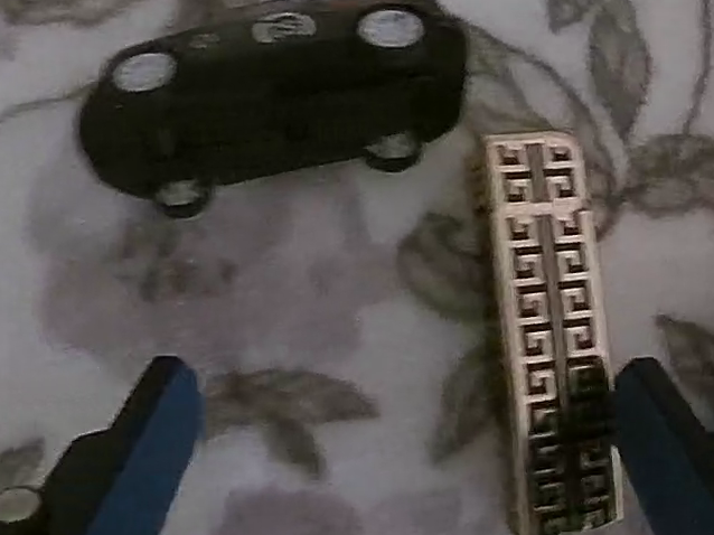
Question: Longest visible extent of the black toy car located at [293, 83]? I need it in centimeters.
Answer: 7.3 centimeters

